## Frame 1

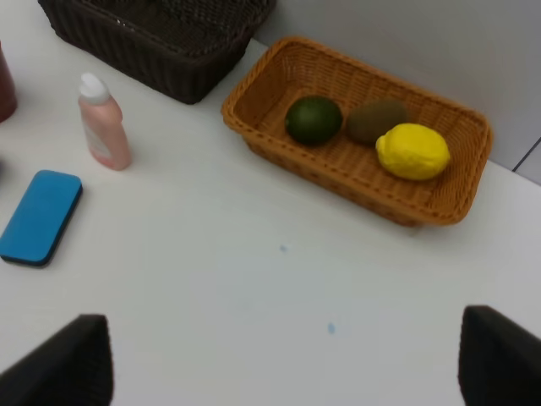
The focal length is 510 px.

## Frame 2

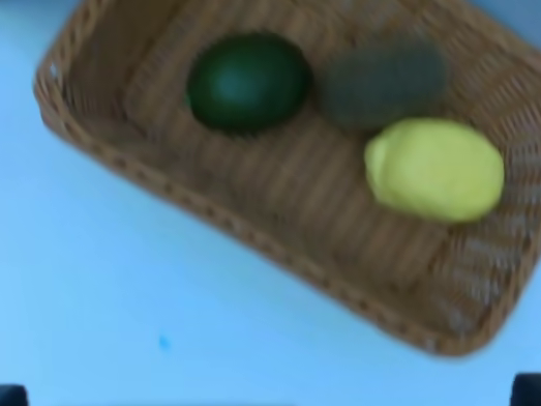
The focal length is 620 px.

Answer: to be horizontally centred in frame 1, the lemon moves left.
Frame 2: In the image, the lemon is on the right.
